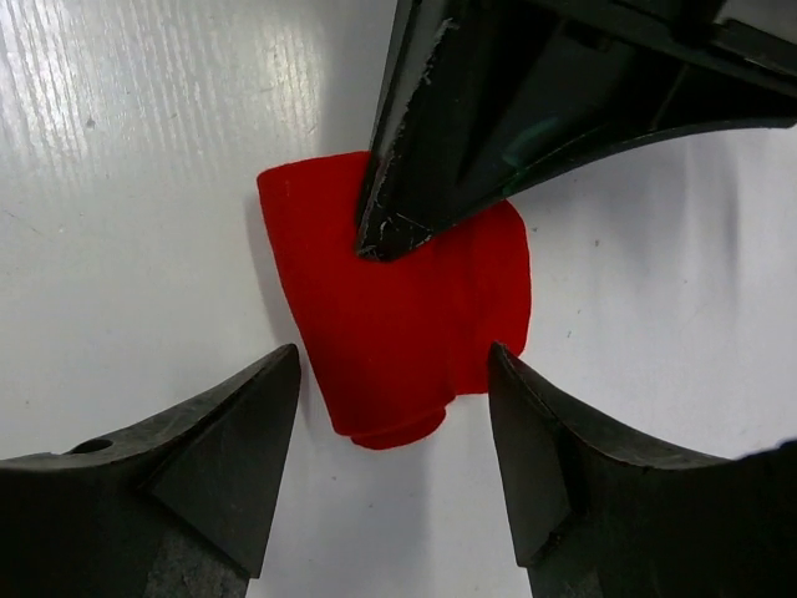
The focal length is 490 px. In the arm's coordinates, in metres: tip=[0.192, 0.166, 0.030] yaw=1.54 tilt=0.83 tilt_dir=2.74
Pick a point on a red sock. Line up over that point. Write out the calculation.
Red sock: at (400, 333)
Where the gripper would land: (390, 356)
Gap right in the image ≈ 0.004 m
Gap up in the image ≈ 0.007 m
Image right, in the arm's axes = (cos(yaw), sin(yaw)) = (cos(1.54), sin(1.54)) = (0.031, 1.000)
Image up, in the arm's axes = (-sin(yaw), cos(yaw)) = (-1.000, 0.031)
Move = gap right × image right + gap up × image up = 0.004 × (0.031, 1.000) + 0.007 × (-1.000, 0.031) = (-0.007, 0.004) m
New position = tip + move = (0.192, 0.166) + (-0.007, 0.004) = (0.185, 0.170) m
Length of the move = √((-0.007)² + 0.004²) = 0.008 m
Lined up to begin with (within 0.02 m)? 0.008 < 0.02, so yes
